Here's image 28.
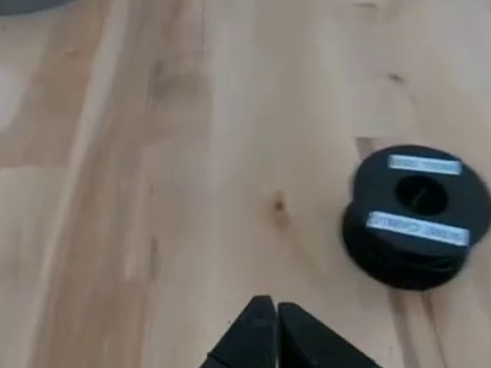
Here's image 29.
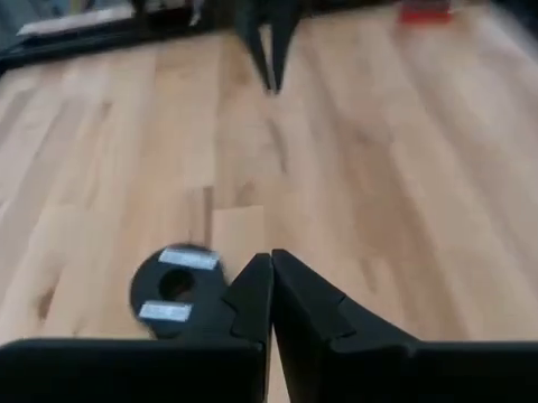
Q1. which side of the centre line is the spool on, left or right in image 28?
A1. right

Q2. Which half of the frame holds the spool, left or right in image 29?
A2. left

